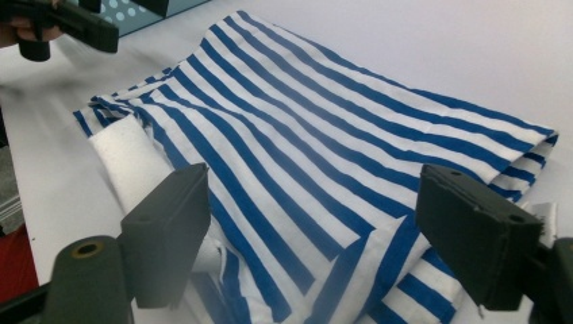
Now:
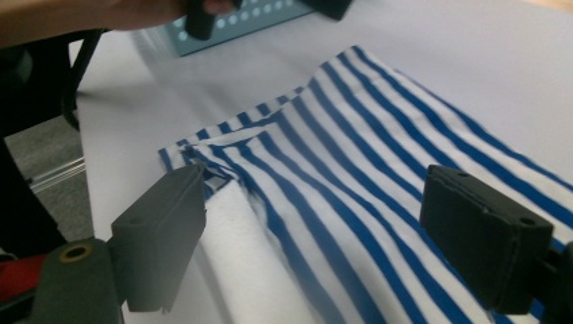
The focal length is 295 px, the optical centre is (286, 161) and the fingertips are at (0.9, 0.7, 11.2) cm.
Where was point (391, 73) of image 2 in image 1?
[269, 26]
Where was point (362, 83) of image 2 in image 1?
[244, 36]
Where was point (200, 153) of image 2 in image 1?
[106, 102]
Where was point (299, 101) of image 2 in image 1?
[193, 58]
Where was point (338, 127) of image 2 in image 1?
[225, 72]
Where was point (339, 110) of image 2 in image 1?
[226, 59]
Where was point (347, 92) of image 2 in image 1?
[233, 45]
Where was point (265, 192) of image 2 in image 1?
[157, 120]
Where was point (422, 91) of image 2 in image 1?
[292, 35]
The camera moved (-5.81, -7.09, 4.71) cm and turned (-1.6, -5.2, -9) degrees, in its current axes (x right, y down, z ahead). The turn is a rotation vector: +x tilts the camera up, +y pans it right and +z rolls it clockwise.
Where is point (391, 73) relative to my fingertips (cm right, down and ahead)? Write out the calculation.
Same point in image 1: (269, 26)
Lens distortion: small
Without the rotation = (269, 26) rotated by (1.6, 5.2, 9) degrees = (318, 17)
Shift in x = 318 - 391 = -73 px
Pixels from centre = 318 - 286 = 32 px
Depth = (focal length * move right - pixels from centre * move ahead) / shift = (295 * (-5.81) - 32 * 4.71) / (-73) = (-1713.95 - 150.72) / (-73) = -1864.67 / (-73) = 25.5 cm
Right of the camera = (x - centre x) * depth / focal length = (391 - 286) * 25.5 / 295 = 9.1 cm
Down from the camera = (y - centre y) * depth / focal length = (73 - 161) * 25.5 / 295 = -7.6 cm
Offset = (right, down, depth) - fingertips = (9.1, -7.6, 25.5) - (0.9, 0.7, 11.2) = (8.2, -8.3, 14.3) cm
Between the fingers? no
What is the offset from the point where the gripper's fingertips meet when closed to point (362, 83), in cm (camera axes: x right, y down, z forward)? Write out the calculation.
Same point in image 1: (244, 36)
Lens distortion: small
Without the rotation = (244, 36) rotated by (1.6, 5.2, 9) degrees = (291, 24)
Shift in x = 291 - 362 = -71 px
Pixels from centre = 291 - 286 = 5 px
Depth = (focal length * move right - pixels from centre * move ahead) / shift = (295 * (-5.81) - 5 * 4.71) / (-71) = (-1713.95 - 23.55) / (-71) = -1737.5 / (-71) = 24.5 cm
Right of the camera = (x - centre x) * depth / focal length = (362 - 286) * 24.5 / 295 = 6.3 cm
Down from the camera = (y - centre y) * depth / focal length = (83 - 161) * 24.5 / 295 = -6.5 cm
Offset = (right, down, depth) - fingertips = (6.3, -6.5, 24.5) - (0.9, 0.7, 11.2) = (5.4, -7.2, 13.3) cm
Between the fingers? no
